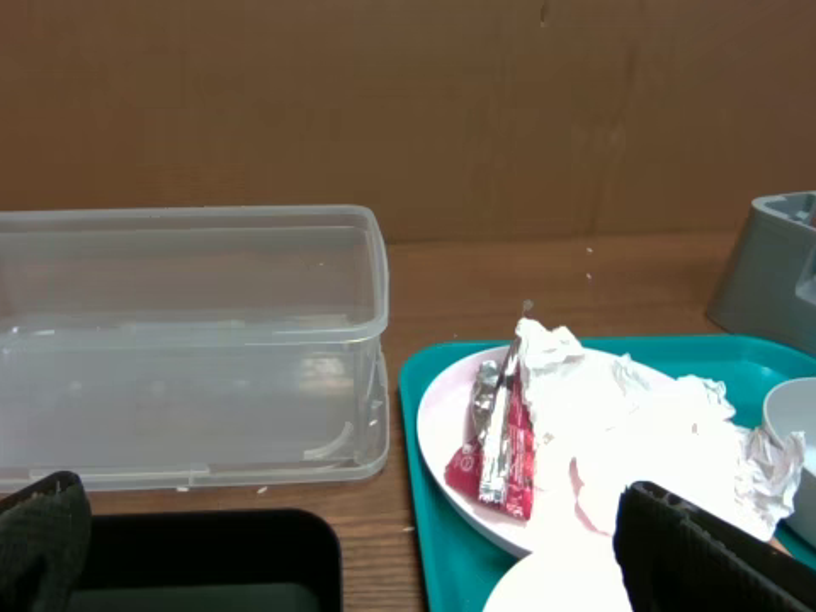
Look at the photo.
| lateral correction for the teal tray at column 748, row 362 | Right |
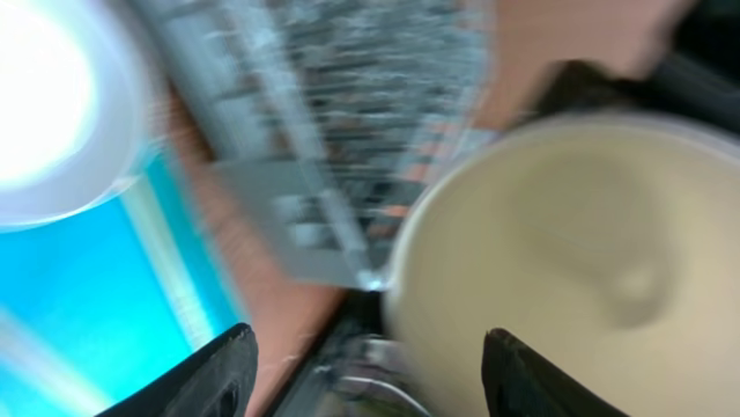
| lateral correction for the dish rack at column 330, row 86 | Left |
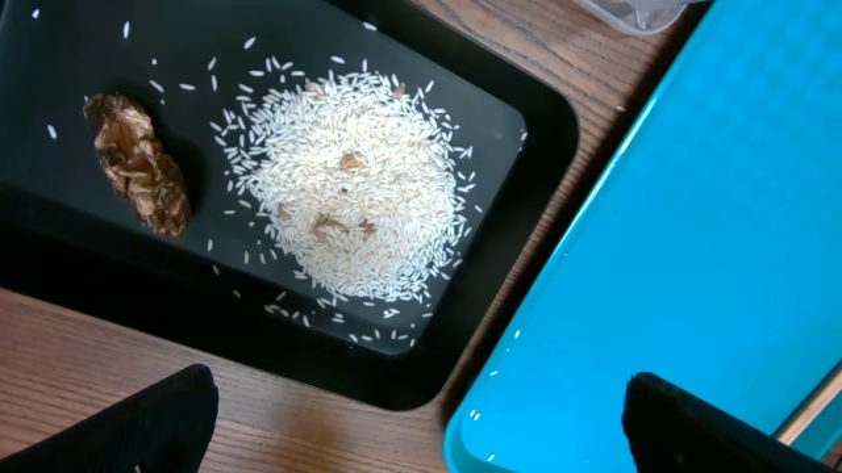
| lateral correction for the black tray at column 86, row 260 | Left |
